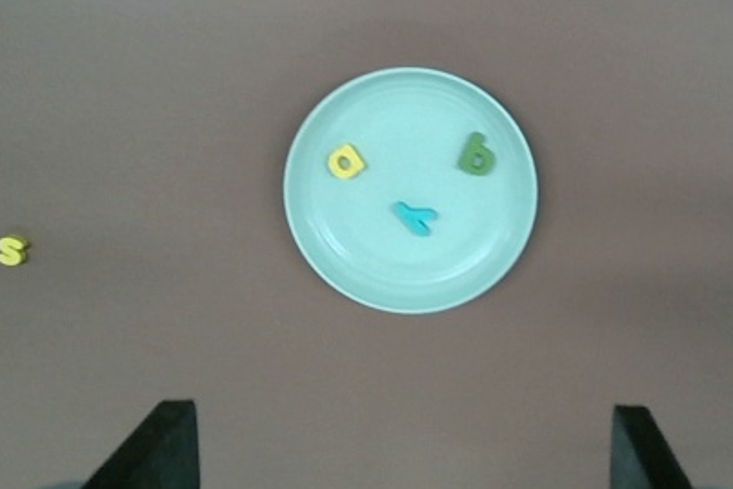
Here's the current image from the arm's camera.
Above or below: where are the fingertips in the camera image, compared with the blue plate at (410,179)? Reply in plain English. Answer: In the camera image, the fingertips are below the blue plate at (410,179).
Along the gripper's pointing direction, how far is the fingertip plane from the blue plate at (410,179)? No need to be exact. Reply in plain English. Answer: The fingertips would draw level with the blue plate at (410,179) after a forward move of 41 centimeters.
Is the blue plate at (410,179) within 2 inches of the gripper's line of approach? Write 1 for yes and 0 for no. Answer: 1
